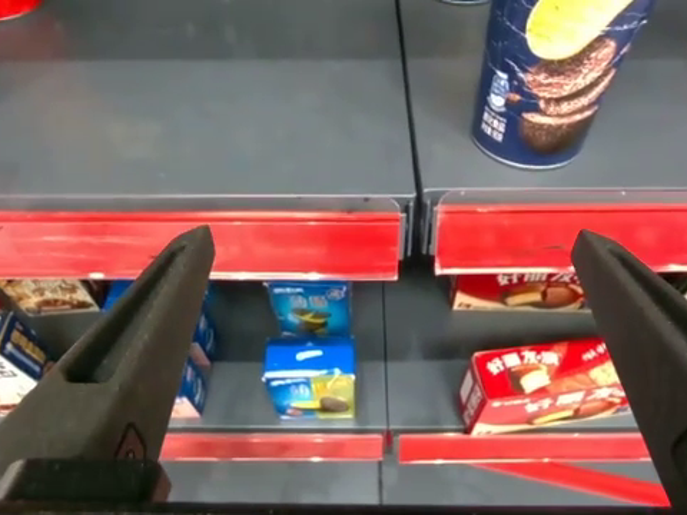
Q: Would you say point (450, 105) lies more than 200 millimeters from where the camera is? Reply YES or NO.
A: YES
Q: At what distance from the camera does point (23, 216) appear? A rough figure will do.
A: 263 millimeters
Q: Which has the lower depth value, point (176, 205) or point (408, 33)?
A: Point (176, 205)
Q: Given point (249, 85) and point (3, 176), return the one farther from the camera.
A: Point (249, 85)
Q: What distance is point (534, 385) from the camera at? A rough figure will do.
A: 505 millimeters
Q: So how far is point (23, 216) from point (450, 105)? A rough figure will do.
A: 262 millimeters
